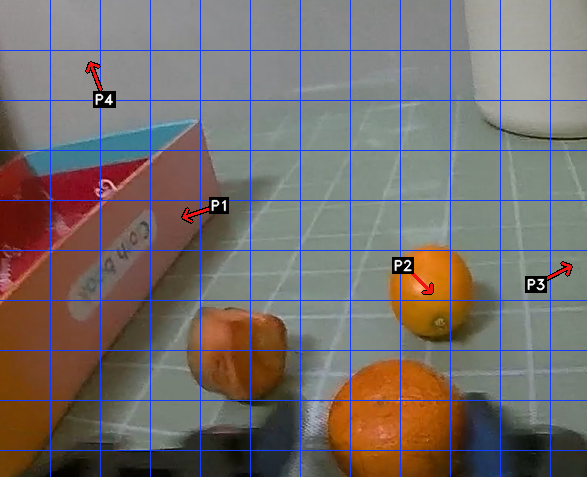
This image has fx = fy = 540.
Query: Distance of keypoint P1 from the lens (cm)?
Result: About 30.8 centimetres.
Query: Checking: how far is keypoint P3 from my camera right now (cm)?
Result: Depth: 21.1 centimetres.
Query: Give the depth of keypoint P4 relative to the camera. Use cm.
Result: It's 59.4 centimetres away.
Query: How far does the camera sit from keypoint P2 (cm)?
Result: Close to 18.3 centimetres.
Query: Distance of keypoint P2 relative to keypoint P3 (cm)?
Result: Estimated: 7.5 centimetres.
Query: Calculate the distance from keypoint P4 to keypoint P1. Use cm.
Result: ~39.0 centimetres
